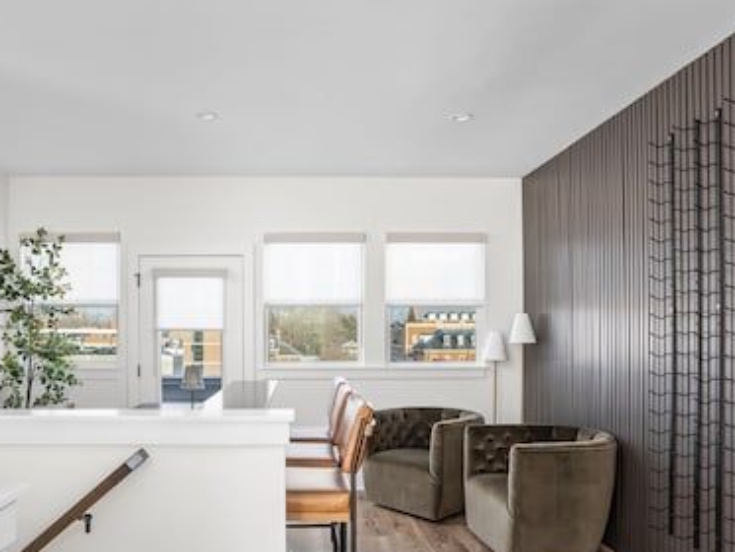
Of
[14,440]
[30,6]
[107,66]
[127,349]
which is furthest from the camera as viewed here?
[127,349]

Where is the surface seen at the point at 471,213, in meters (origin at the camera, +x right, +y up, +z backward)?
(0.85, 0.50, -5.64)

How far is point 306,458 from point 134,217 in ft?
10.9

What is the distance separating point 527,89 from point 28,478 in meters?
3.04

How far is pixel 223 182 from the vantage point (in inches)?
214

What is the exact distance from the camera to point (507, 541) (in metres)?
3.66

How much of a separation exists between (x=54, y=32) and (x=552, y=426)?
3.70 meters

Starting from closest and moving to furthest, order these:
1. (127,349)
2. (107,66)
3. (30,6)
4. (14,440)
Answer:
(14,440), (30,6), (107,66), (127,349)

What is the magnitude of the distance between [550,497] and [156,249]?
3.51 metres

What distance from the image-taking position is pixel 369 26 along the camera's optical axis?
2890mm

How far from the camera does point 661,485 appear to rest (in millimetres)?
3513

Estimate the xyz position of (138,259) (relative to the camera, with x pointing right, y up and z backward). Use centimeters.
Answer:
(-188, 13, -534)

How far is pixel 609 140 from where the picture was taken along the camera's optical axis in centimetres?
424

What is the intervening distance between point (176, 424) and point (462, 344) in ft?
12.5

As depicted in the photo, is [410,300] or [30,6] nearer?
[30,6]

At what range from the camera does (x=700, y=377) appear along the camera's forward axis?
3.24 meters

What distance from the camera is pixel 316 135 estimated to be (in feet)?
14.3

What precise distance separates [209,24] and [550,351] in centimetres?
341

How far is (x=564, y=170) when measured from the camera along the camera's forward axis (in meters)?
4.88

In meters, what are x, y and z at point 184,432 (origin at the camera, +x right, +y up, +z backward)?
(-0.60, -0.51, -2.08)

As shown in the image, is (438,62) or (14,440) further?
(438,62)

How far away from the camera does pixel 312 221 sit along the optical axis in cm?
547

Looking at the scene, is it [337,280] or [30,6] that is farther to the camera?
[337,280]
